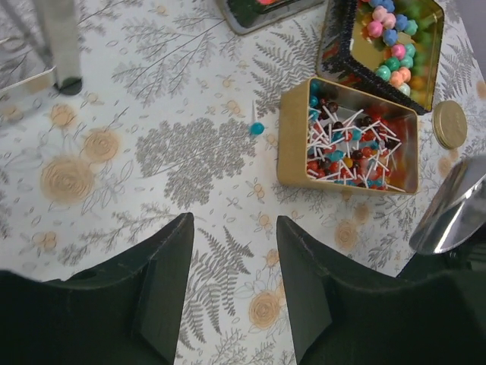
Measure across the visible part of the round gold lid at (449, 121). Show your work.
Real size ≈ 8.1 cm
Edge pixels: (446, 101), (453, 148)
Size in pixels = √((453 - 446)² + (148 - 101)²) = 48 px
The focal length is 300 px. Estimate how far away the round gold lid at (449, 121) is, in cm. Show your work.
Distance = focal length · real size / size in pixels = 300 · 8.1 / 48 = 50.6 cm
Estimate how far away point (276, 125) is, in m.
0.351
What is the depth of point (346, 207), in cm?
39.4
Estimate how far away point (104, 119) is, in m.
0.267
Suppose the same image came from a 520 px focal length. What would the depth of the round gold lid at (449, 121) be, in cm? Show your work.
Distance = focal length · real size / size in pixels = 520 · 8.1 / 48 = 87.8 cm
